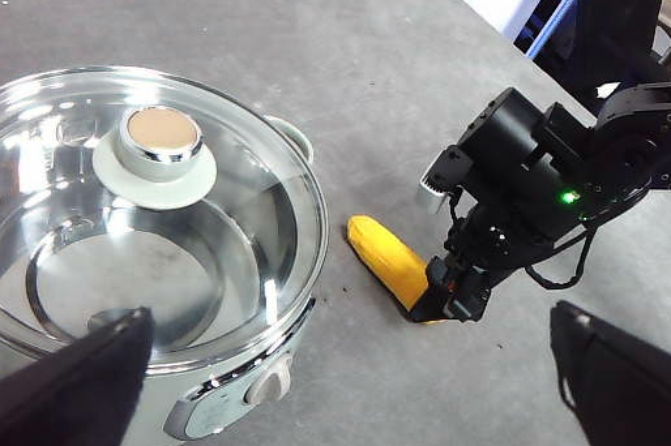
I need to move sideways to line up with the lid, and the move is 223 mm to the left.
The along-axis distance from the fingertips to the lid works out to 284 mm.
